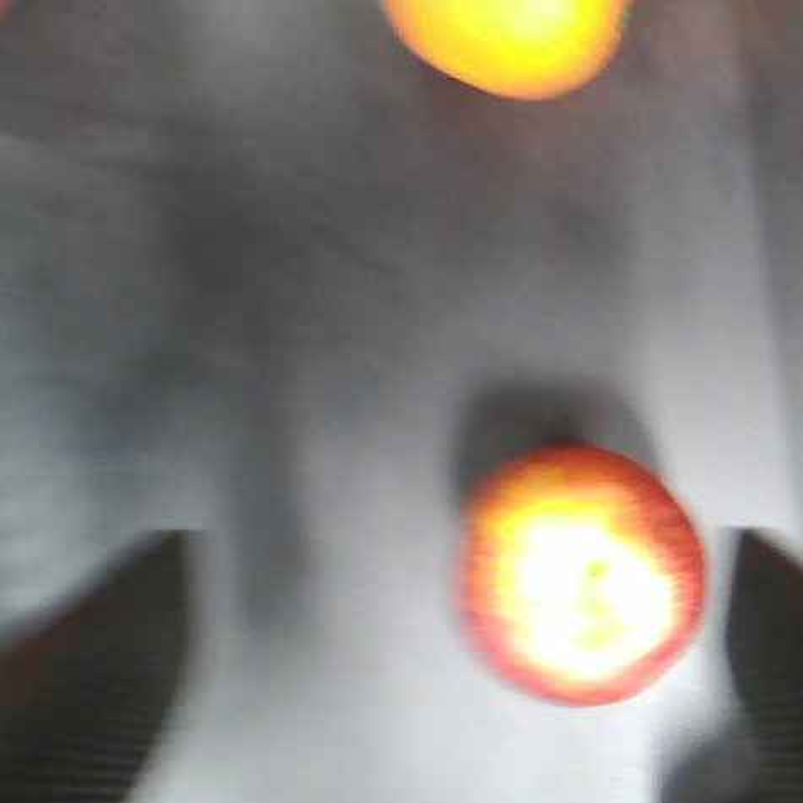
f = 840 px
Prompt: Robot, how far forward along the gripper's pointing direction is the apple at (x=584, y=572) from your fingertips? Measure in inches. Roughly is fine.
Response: 3 inches

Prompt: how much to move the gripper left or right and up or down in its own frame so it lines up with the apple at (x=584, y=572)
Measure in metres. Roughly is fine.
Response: 0.03 metres right, 0.04 metres down

